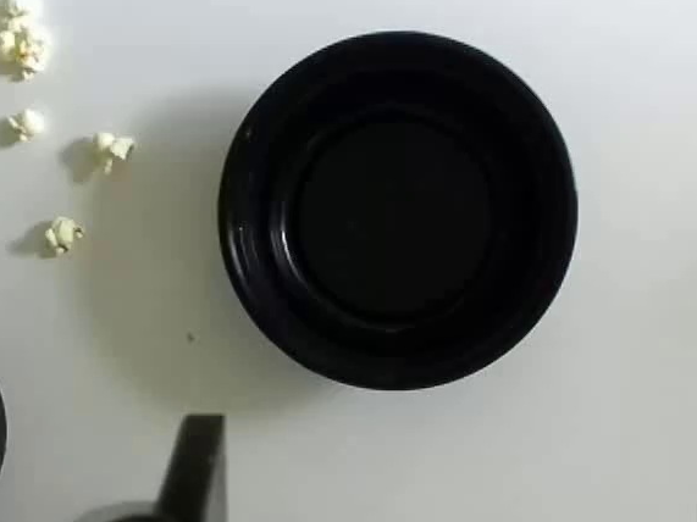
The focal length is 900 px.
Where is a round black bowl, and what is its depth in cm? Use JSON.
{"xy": [399, 187], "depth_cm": 50.3}
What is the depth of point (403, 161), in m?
0.501
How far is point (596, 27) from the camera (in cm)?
48.4
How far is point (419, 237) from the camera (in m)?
0.505
